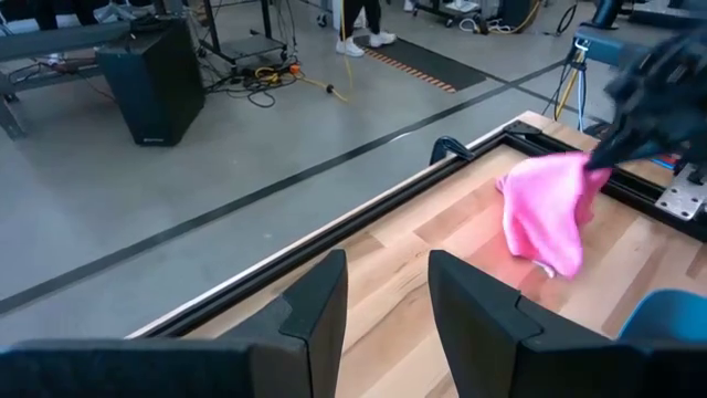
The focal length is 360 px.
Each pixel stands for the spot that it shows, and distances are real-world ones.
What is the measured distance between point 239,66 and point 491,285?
134.99 inches

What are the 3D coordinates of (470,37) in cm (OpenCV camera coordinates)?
(124.8, -182.2, 392.1)

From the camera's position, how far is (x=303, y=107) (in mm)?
2681

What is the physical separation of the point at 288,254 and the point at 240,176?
5.512 feet

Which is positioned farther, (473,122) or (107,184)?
(473,122)

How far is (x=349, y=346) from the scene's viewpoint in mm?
419

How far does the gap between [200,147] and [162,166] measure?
0.26 meters

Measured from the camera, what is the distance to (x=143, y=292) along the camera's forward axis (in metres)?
1.47

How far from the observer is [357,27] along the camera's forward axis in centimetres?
389.1

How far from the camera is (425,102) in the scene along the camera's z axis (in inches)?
109.59

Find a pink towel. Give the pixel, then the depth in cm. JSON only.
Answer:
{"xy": [542, 216], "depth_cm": 52.2}

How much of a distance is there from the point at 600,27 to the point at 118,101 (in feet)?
7.55

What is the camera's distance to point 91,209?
1833mm

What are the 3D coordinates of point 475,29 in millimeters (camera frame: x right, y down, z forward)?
(1367, -1991, 4091)

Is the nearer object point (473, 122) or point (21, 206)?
point (21, 206)

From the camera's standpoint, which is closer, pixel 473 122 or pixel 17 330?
pixel 17 330

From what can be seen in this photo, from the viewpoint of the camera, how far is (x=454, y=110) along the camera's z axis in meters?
2.70

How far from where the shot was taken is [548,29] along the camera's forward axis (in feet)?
13.57
